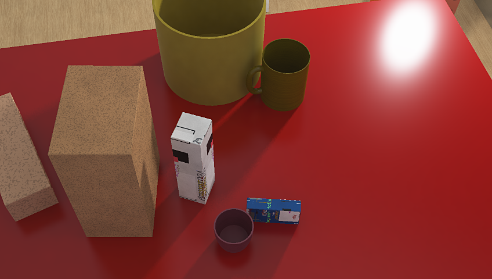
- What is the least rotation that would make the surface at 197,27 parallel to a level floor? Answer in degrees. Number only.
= 89
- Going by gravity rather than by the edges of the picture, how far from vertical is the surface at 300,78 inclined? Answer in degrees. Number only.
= 0
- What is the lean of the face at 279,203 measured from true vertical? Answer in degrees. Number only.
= 90
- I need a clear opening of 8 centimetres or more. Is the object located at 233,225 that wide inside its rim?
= no
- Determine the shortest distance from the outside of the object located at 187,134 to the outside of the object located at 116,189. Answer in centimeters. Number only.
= 3
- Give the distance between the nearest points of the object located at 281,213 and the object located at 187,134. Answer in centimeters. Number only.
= 6
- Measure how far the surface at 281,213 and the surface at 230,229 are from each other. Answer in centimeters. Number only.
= 8
